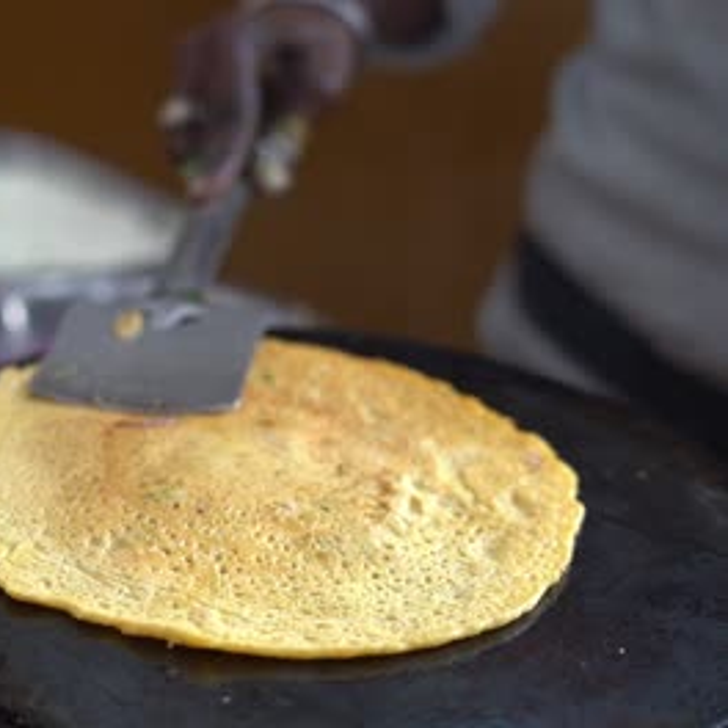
Between pixel [227, 431] and the cooked crepe at [266, 511], the distance is 5.8 cm.
The camera's distance to the spatula handle comes out to 113.5 cm.
The camera is separated from the metal spatula at [164, 332] by 104.9 cm.
Between the cooked crepe and pixel [442, 117], the one that comes first in depth is the cooked crepe.
